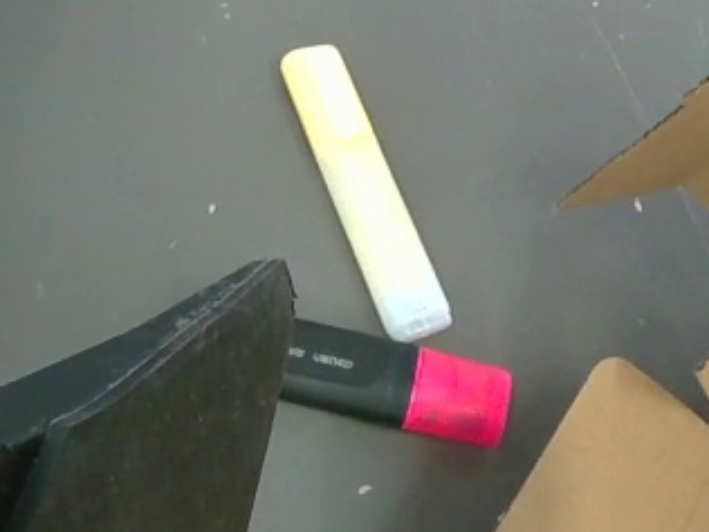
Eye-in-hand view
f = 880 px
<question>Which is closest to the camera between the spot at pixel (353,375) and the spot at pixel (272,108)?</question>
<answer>The spot at pixel (353,375)</answer>
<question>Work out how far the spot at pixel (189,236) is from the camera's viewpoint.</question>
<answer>306 millimetres</answer>
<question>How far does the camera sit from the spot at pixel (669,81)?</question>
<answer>381 millimetres</answer>
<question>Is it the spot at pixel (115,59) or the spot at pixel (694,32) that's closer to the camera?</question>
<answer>The spot at pixel (115,59)</answer>
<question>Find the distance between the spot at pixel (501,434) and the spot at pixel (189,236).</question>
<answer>122 millimetres</answer>
